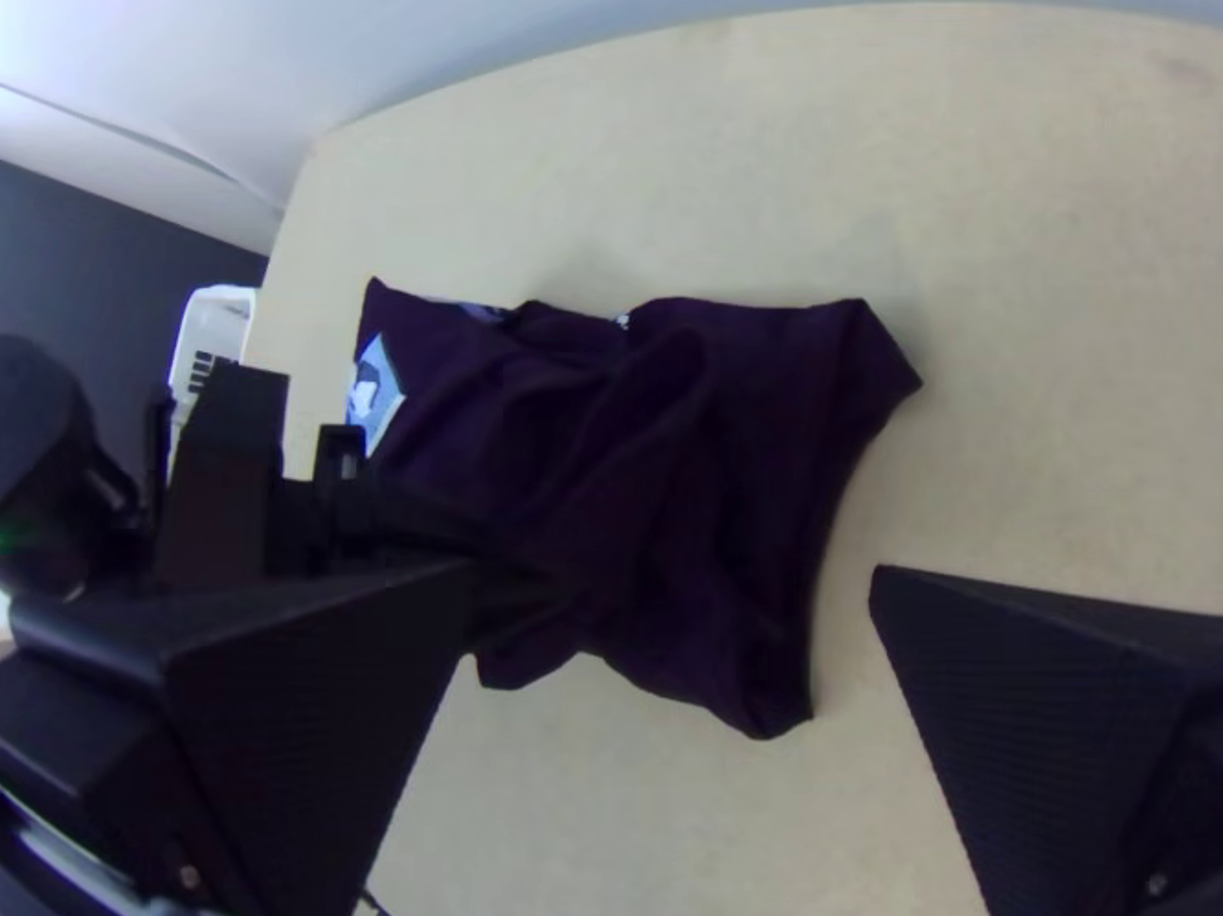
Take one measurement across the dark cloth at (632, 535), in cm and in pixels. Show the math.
Actual span: about 18.9 cm
Endpoints: (627, 677), (642, 308)
Apparent span = sqrt((642 - 627)^2 + (677 - 308)^2) = 369 px
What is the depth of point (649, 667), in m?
0.279
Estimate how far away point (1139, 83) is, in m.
0.230
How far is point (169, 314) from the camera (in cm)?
120.4
